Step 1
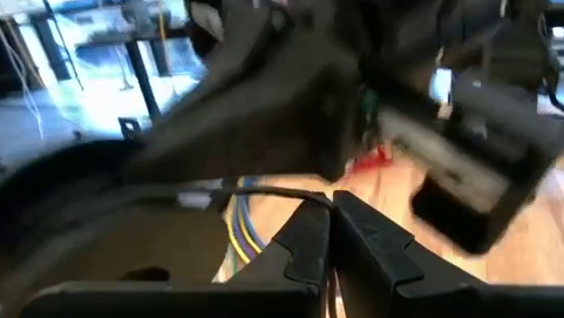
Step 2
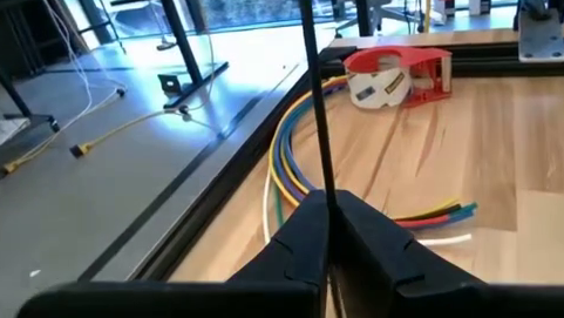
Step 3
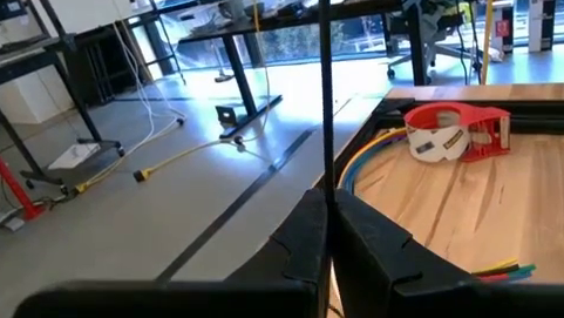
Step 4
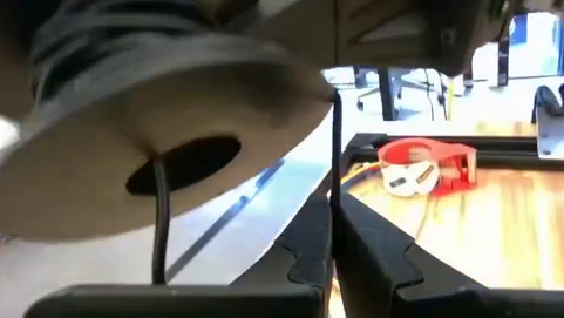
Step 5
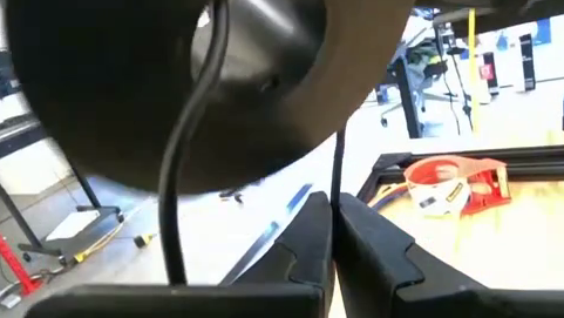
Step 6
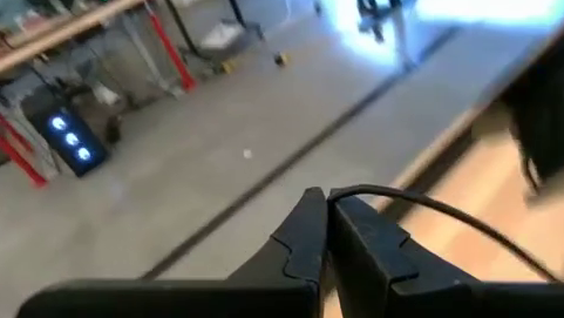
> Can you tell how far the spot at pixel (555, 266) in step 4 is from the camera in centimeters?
about 34.3 centimeters
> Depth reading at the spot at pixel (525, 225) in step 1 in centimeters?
about 40.8 centimeters
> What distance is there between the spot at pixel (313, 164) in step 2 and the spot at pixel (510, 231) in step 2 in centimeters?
about 20.5 centimeters
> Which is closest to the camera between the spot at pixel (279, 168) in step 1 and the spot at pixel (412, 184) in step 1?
the spot at pixel (279, 168) in step 1
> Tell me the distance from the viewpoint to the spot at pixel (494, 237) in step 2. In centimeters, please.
about 30.0 centimeters
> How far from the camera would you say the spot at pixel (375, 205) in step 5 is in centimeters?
about 51.3 centimeters
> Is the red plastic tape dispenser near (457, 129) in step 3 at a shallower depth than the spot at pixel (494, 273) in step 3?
no
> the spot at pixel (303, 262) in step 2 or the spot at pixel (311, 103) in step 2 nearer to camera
the spot at pixel (303, 262) in step 2
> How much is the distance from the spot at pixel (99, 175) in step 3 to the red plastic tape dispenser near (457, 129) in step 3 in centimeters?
about 293.2 centimeters
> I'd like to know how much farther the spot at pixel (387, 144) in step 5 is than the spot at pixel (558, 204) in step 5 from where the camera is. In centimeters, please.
about 22.0 centimeters
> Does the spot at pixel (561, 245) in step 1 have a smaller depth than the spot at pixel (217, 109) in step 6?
yes
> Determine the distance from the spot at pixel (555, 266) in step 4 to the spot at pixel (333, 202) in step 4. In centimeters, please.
about 35.3 centimeters
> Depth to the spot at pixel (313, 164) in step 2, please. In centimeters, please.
about 43.4 centimeters
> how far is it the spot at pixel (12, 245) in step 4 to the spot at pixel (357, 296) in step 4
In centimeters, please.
about 269.4 centimeters
